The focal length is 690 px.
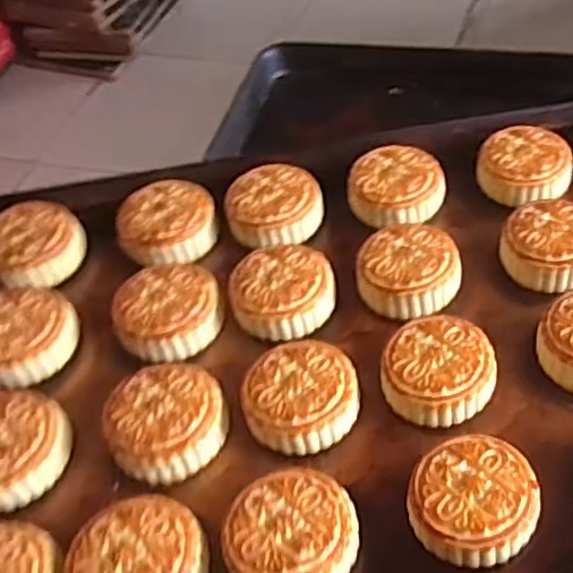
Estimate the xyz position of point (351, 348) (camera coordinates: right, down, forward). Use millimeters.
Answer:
(48, 45, 496)

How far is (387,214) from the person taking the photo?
550mm

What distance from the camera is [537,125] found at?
58.4 centimetres

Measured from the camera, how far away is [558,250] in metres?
0.478

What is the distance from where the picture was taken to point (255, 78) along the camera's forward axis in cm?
75.0

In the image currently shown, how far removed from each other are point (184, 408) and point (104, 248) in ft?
0.708

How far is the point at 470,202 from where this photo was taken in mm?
566

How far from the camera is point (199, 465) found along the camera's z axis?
1.474ft

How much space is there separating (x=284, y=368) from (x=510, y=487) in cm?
16.5

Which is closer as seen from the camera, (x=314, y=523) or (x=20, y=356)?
(x=314, y=523)

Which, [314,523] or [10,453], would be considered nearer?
[314,523]

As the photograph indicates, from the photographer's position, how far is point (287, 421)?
1.399 ft

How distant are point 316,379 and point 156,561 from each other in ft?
0.464

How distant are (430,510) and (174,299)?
245mm

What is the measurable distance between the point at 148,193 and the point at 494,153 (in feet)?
0.909

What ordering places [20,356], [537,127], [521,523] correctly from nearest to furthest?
[521,523], [20,356], [537,127]

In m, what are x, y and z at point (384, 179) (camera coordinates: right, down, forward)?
(0.080, -0.083, 0.561)

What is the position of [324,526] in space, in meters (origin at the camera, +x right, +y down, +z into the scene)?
(0.021, 0.133, 0.373)

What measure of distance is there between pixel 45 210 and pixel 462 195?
1.087 ft

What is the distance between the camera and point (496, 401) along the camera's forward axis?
1.415 feet

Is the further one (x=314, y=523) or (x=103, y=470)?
(x=103, y=470)

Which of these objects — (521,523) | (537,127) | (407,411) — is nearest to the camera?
(521,523)

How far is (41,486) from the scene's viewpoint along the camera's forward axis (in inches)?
17.98
